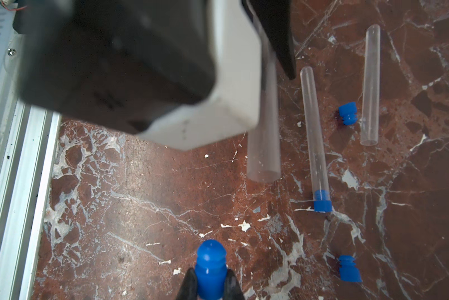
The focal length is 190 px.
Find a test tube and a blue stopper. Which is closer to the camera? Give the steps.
Test tube: pixel (315, 144), depth ≈ 20.7 cm
Blue stopper: pixel (211, 268), depth ≈ 8.4 cm
Compare the depths: 8.4 < 20.7
Answer: blue stopper
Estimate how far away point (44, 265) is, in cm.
19.6
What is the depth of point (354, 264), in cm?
17.7
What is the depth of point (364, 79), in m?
0.227
